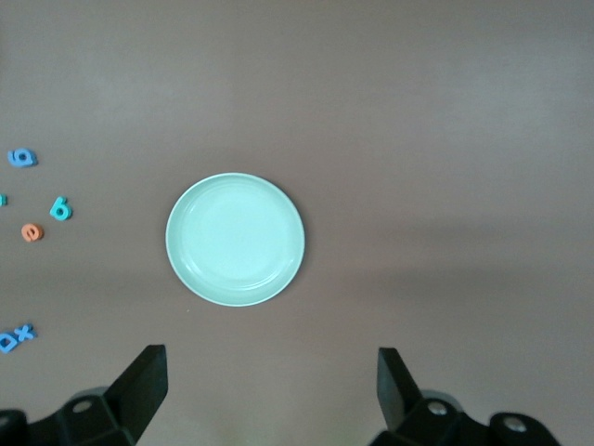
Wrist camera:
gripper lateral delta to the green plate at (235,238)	0.081 m to the left
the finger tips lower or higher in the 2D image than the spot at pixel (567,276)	lower
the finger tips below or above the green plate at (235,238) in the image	below
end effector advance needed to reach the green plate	0.375 m
